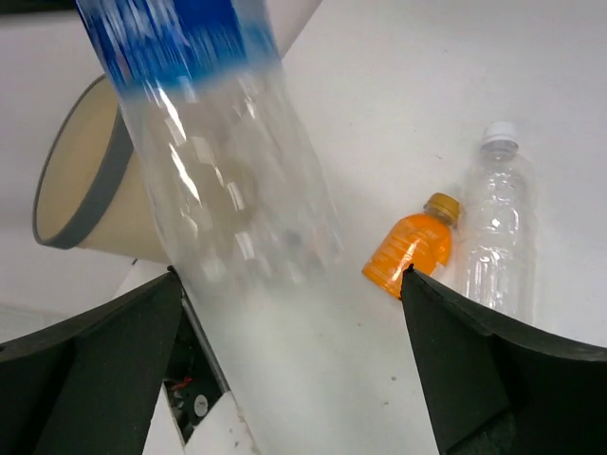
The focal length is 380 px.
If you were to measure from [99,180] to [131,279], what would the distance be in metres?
0.430

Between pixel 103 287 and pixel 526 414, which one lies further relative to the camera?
pixel 103 287

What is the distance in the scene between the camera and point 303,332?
48.1cm

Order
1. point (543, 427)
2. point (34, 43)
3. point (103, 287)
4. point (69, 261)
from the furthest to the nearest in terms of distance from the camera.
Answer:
point (103, 287), point (69, 261), point (34, 43), point (543, 427)

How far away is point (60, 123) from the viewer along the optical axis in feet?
1.939

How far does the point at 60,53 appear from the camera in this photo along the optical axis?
0.541 m

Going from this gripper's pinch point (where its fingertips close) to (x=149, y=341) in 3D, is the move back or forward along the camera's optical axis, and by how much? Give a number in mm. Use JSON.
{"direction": "back", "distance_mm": 32}

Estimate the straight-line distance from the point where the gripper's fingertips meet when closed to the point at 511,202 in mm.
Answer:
275

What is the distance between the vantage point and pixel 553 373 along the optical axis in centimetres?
5.7

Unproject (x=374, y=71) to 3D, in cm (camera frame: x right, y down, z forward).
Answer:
(9.7, -22.4, 52.7)

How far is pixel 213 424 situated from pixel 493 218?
18.14 inches

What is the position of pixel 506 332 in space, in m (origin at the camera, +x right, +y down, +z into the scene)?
(0.045, 0.023, 0.083)

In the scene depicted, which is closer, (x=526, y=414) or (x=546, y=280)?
(x=526, y=414)

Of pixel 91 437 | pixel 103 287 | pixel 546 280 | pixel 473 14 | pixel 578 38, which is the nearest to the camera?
pixel 91 437

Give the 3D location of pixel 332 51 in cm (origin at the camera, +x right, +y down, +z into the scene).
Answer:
(4.3, -28.4, 59.4)

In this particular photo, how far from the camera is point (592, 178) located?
33.1 centimetres

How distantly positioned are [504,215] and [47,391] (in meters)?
0.356

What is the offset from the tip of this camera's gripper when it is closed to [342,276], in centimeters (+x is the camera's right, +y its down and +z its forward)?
(5.2, 3.8, 31.9)

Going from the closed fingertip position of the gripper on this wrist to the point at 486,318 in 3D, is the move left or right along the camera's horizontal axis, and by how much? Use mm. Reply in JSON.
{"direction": "right", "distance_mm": 50}

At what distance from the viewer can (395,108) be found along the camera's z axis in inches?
19.19

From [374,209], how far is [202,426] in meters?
0.402

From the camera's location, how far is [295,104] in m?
0.622

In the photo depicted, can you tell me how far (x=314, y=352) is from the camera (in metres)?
0.463

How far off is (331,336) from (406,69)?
1.176 feet

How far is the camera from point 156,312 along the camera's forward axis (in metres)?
0.122

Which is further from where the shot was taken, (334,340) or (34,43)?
(34,43)

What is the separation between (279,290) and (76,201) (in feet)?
1.134
